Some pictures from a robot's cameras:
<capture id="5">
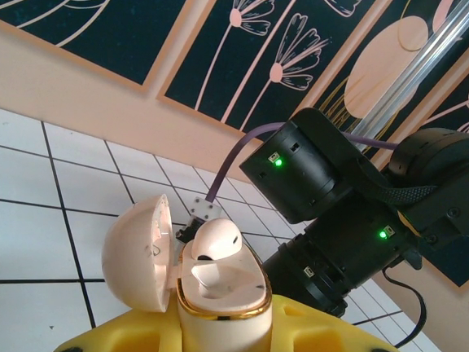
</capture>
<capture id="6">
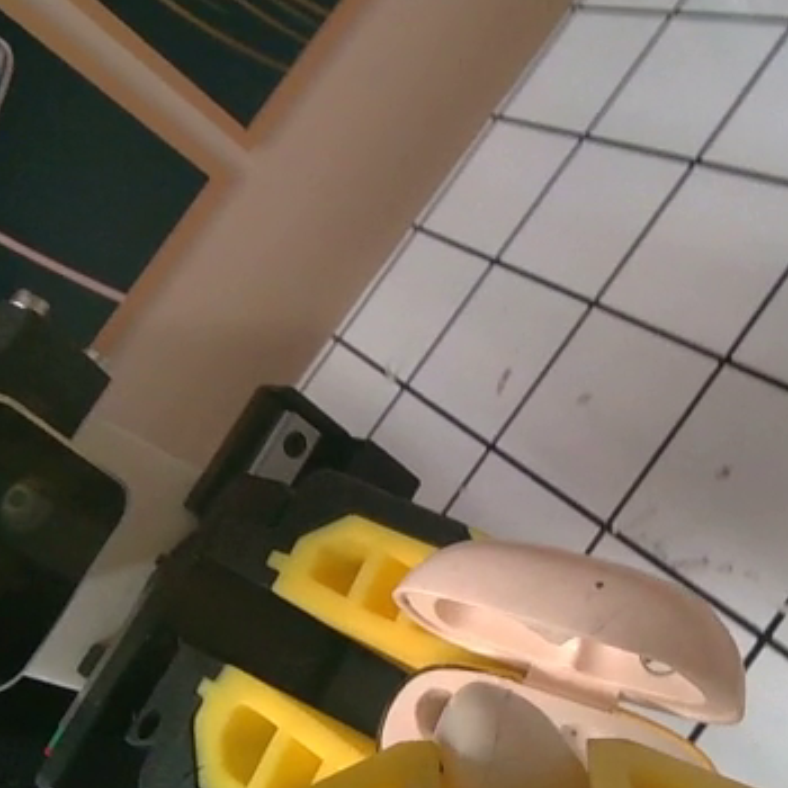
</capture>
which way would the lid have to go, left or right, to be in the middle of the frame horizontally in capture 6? left
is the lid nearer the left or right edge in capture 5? left
